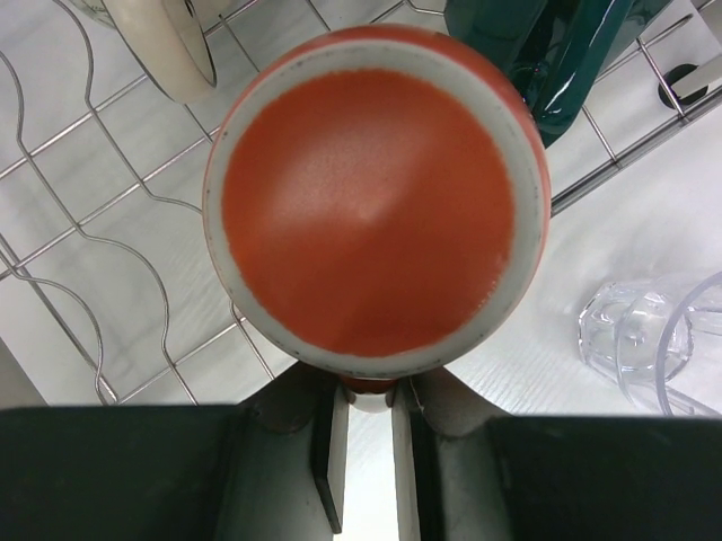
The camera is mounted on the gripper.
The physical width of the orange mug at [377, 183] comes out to 6.1 centimeters.
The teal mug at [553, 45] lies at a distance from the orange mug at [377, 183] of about 11.8 centimeters.
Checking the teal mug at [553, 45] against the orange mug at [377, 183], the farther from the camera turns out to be the teal mug.
